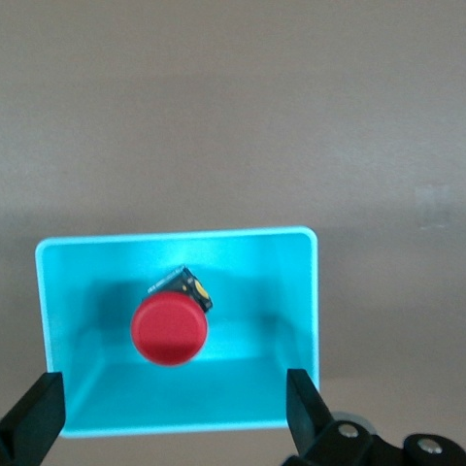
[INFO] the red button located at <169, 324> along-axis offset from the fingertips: 2.5 cm
